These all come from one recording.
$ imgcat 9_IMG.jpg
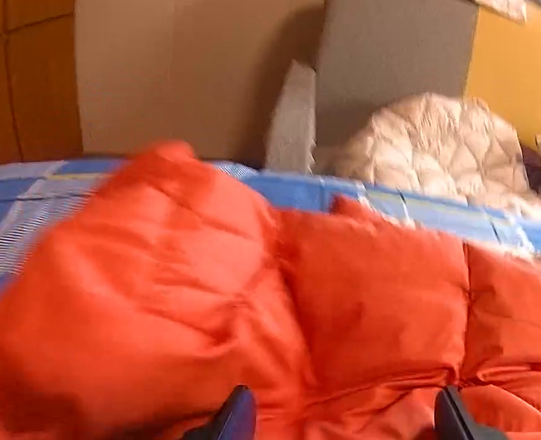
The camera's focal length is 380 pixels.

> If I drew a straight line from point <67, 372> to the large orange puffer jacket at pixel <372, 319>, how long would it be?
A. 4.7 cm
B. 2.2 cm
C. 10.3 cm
C
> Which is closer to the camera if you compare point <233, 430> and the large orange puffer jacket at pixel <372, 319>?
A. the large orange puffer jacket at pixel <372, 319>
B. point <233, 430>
B
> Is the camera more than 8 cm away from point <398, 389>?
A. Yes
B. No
A
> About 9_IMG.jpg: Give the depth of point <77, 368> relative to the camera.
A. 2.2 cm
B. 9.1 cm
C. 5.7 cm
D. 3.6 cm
B
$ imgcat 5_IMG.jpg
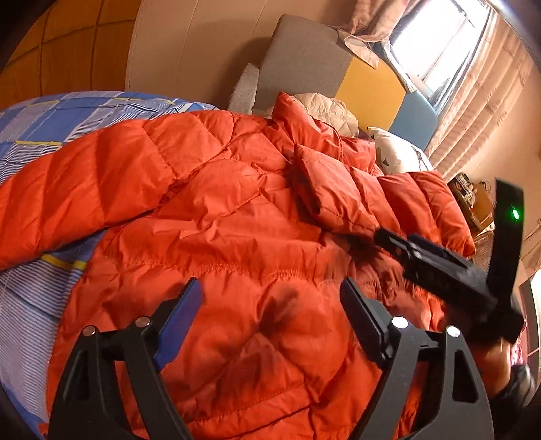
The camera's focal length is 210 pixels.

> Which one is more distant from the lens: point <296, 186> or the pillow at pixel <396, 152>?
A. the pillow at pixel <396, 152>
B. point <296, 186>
A
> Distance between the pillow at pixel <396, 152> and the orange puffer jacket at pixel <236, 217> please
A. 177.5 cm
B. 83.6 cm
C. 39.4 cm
B
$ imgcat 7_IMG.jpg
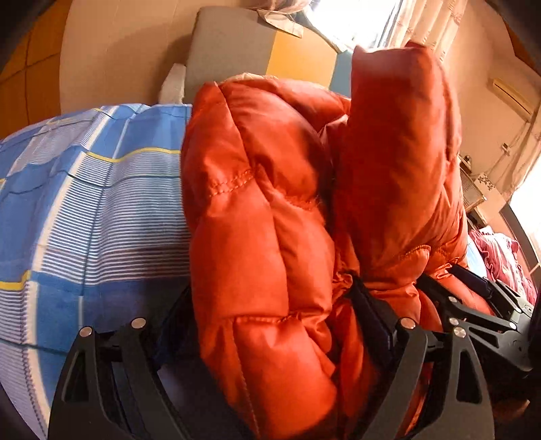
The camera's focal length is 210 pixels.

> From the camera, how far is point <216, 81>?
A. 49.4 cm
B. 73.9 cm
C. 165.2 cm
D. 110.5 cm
B
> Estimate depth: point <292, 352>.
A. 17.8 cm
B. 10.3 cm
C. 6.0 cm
C
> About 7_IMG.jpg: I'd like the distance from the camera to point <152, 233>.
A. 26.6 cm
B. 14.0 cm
B
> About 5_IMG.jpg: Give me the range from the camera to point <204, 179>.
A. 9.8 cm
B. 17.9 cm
B
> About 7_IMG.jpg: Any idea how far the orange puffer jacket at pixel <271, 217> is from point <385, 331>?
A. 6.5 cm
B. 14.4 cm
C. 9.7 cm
A
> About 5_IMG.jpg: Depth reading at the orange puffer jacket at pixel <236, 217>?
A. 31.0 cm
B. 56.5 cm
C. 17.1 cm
C
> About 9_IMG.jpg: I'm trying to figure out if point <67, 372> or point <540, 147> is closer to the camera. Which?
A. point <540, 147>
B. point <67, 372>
B
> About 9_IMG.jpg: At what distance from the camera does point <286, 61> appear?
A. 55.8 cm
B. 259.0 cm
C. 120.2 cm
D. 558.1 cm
C
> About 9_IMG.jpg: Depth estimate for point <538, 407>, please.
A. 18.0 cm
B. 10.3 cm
B
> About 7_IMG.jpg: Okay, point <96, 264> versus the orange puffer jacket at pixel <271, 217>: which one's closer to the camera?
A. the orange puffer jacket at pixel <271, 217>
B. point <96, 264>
A
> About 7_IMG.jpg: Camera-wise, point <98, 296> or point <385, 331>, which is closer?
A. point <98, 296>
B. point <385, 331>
B
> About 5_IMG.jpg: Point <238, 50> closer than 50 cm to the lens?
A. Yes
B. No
B
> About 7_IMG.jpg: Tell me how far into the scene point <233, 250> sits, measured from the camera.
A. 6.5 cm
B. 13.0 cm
A
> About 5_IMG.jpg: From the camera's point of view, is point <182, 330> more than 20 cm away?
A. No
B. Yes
A
